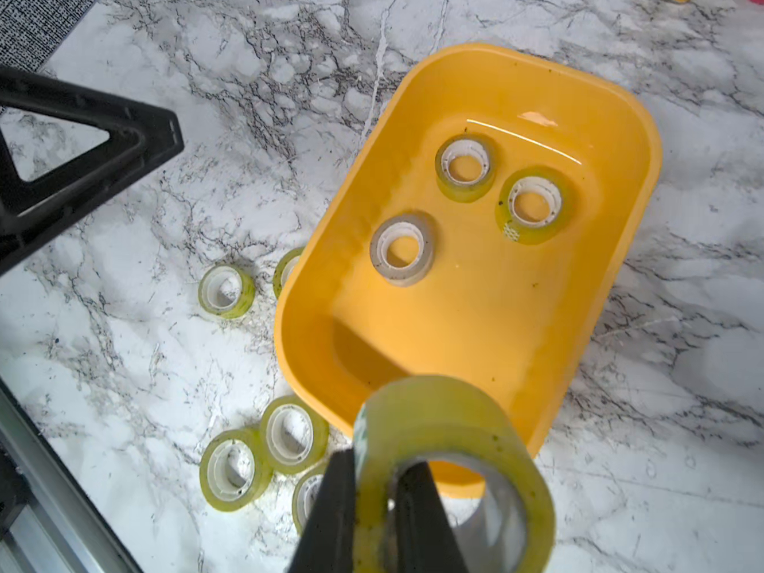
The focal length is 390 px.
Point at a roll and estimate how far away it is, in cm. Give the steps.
Position in the image: (237, 472)
Endpoints: (201, 485), (264, 453)
Apparent size = √((264 − 201)² + (485 − 453)²) = 71 px
True size ≈ 4.9 cm
Distance from the camera = focal length × true size / apparent size = 390 × 4.9 / 71 = 26.9 cm
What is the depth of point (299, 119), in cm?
36.2
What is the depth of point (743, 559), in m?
0.214
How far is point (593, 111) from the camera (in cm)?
24.8
